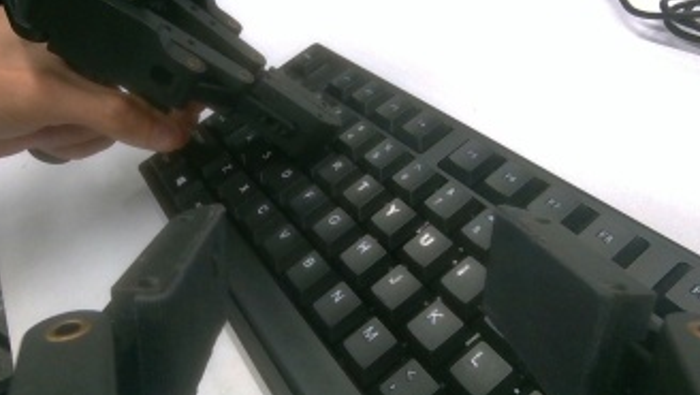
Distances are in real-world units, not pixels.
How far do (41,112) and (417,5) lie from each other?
23.7 centimetres

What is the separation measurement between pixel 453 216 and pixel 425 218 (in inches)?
0.47

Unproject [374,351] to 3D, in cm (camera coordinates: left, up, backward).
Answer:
(-0.8, -4.9, -14.8)

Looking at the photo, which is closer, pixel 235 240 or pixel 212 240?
pixel 212 240

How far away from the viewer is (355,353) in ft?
0.490

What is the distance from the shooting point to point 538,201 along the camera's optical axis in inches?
6.60

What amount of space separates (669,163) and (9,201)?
35.5 cm

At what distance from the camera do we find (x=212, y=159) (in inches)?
9.14

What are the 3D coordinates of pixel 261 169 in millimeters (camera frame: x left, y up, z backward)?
(42, 13, -217)

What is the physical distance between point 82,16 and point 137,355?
0.144 meters

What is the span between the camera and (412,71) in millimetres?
272

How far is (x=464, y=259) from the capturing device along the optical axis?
0.543ft

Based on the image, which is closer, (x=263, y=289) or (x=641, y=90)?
(x=263, y=289)

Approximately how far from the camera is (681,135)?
7.97 inches

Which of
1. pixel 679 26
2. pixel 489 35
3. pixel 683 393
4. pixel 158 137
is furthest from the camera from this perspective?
pixel 489 35

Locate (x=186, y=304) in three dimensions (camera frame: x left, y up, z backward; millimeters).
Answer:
(27, -17, -73)

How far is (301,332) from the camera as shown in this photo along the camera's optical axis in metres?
0.161

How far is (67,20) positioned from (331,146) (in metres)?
0.116

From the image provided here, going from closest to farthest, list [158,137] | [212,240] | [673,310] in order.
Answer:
[212,240] → [673,310] → [158,137]

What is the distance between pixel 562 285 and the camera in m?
0.076

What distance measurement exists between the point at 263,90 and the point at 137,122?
0.058m

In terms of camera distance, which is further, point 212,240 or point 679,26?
point 679,26

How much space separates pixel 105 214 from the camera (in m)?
0.251
